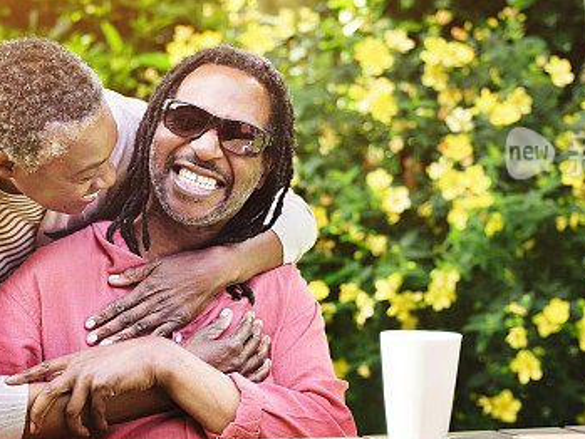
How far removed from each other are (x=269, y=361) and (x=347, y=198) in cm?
191

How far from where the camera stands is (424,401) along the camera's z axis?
2101mm

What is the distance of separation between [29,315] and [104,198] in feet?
0.90

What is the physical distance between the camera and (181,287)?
259 cm

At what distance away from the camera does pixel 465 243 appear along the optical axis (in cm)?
425

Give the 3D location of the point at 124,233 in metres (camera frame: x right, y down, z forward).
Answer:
(-0.29, 0.02, 2.71)

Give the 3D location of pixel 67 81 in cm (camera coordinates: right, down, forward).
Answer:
(-35, -21, 241)

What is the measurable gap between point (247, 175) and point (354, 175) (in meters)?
1.91

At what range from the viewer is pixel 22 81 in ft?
7.87

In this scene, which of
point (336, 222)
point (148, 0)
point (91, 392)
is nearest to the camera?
point (91, 392)

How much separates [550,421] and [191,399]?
2.28m

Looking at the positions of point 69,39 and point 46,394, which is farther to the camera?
point 69,39

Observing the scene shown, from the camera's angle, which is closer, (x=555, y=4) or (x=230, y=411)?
(x=230, y=411)

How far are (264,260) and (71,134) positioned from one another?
19.0 inches

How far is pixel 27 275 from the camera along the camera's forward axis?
264 centimetres

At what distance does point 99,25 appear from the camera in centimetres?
547

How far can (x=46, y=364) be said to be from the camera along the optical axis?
245cm

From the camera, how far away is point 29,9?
5523 mm

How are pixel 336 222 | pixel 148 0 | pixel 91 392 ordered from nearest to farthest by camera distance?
1. pixel 91 392
2. pixel 336 222
3. pixel 148 0

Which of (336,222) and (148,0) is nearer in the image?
(336,222)

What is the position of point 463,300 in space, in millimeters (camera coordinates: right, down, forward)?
(474, 225, 4398)

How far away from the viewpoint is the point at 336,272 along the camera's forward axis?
15.1 ft

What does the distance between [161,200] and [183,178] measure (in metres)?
0.06
